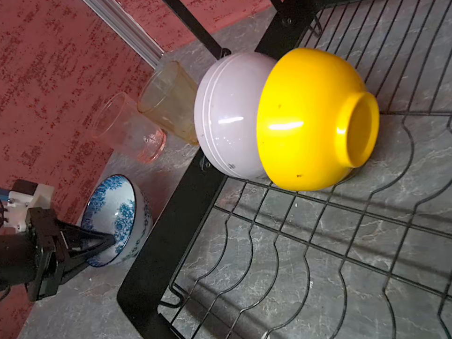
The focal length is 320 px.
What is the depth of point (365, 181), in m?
0.282
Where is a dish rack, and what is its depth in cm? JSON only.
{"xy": [298, 300], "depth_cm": 27.1}
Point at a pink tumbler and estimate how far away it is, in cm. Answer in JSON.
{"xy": [124, 130], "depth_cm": 48.5}
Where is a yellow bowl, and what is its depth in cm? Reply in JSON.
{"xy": [317, 112], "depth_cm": 21.8}
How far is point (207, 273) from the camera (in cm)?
34.5
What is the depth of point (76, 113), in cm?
66.8
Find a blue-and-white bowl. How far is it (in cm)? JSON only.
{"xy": [117, 212], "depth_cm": 46.2}
